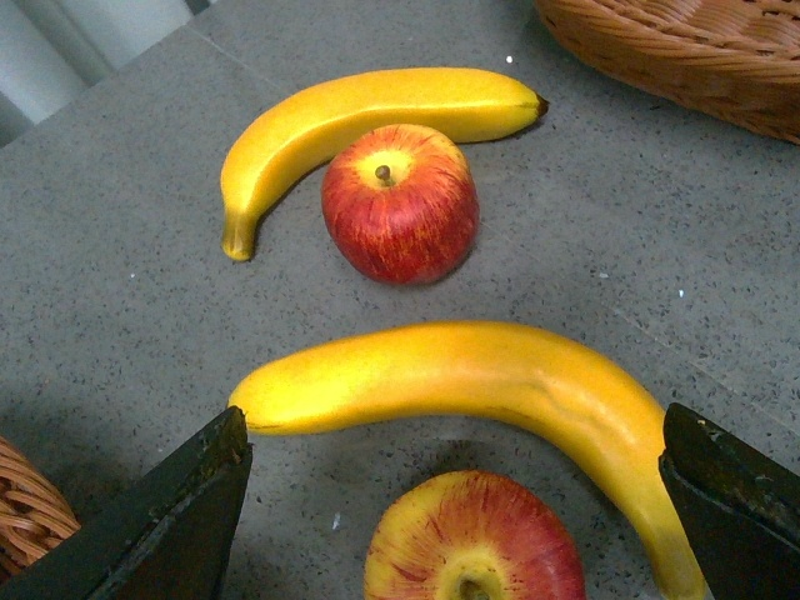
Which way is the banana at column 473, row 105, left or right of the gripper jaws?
right
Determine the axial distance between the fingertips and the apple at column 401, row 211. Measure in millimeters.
116 millimeters
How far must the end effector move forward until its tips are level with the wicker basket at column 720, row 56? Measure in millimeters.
172 millimeters
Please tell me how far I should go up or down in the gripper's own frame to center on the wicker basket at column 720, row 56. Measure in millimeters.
up 56 millimeters
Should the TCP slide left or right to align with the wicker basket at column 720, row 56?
right
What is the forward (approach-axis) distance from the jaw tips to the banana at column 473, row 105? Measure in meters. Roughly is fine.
0.20 meters
